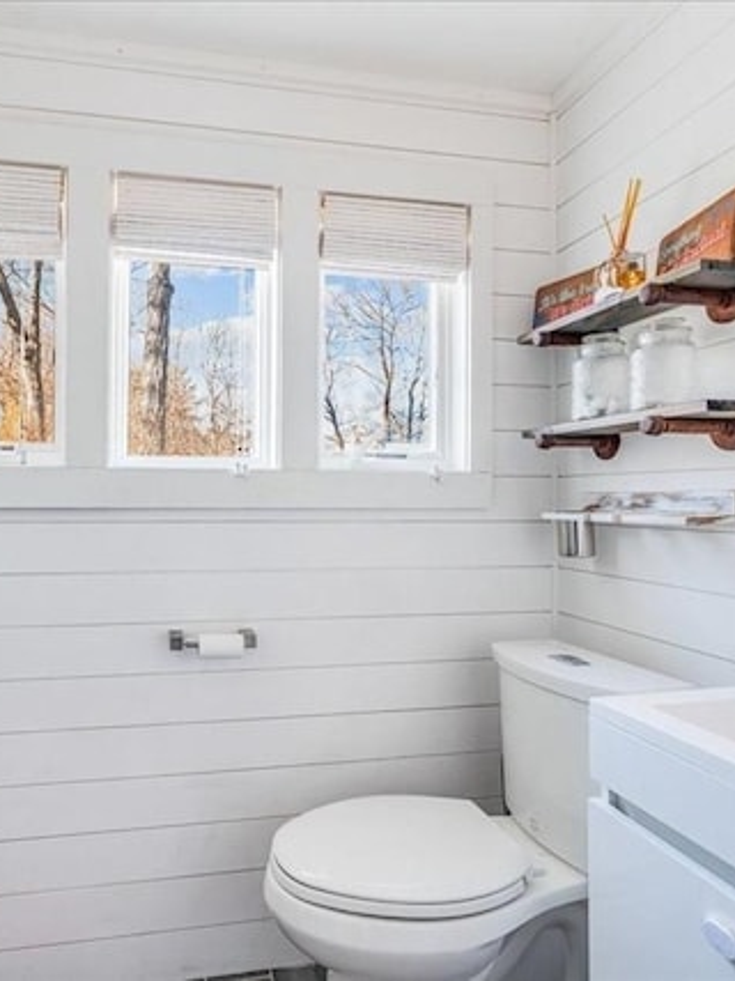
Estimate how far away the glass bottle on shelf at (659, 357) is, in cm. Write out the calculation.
Endpoints: (663, 317), (663, 406)
True span ≈ 16.9 cm
Apparent span = 406 - 317 = 89 px
Focal length ≈ 780 px
Distance = focal length × true span / apparent span = 780 × 16.9 / 89 = 148.1 cm
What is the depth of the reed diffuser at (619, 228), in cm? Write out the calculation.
Endpoints: (631, 178), (635, 287)
True span ≈ 22.2 cm
Apparent span = √((635 - 631)² + (287 - 178)²) = 109 px
Distance = focal length × true span / apparent span = 780 × 22.2 / 109 = 158.9 cm
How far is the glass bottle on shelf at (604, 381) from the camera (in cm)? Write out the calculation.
Endpoints: (600, 333), (600, 415)
True span ≈ 17.5 cm
Apparent span = 415 - 333 = 82 px
Distance = focal length × true span / apparent span = 780 × 17.5 / 82 = 166.5 cm
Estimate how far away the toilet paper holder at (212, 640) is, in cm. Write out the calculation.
Endpoints: (168, 643), (257, 642)
True span ≈ 20.4 cm
Apparent span = √((257 - 168)² + (643 - 642)²) = 89 px
Distance = focal length × true span / apparent span = 780 × 20.4 / 89 = 178.8 cm
